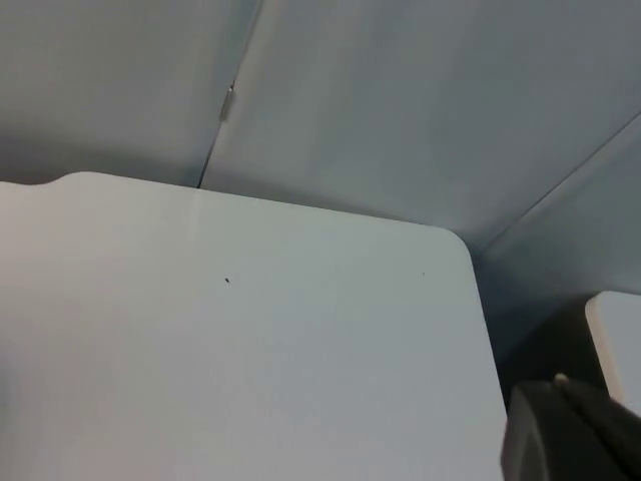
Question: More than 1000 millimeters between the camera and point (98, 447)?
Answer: No

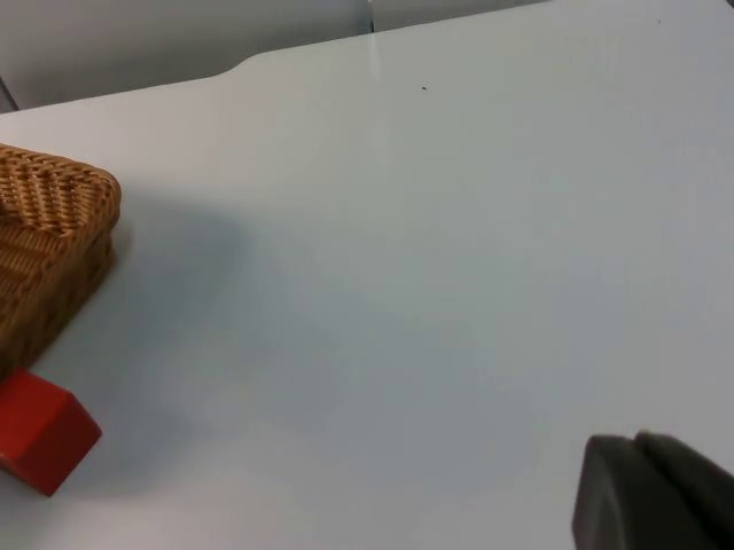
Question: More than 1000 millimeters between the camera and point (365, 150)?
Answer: No

